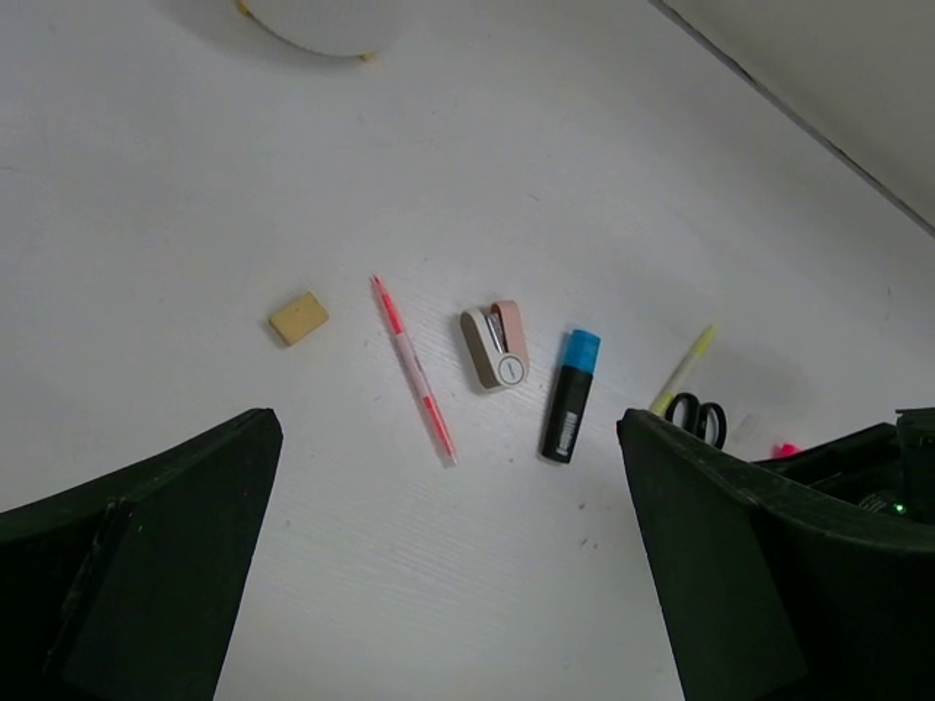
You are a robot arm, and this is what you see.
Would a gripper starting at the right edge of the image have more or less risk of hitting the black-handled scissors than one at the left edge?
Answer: more
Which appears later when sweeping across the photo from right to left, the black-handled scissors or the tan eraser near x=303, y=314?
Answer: the tan eraser
